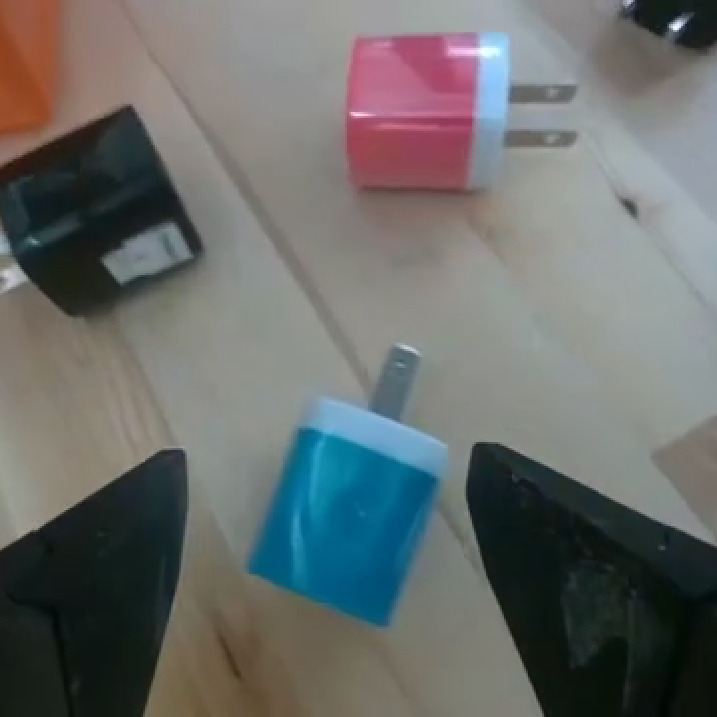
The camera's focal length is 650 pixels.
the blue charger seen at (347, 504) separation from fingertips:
0.6 cm
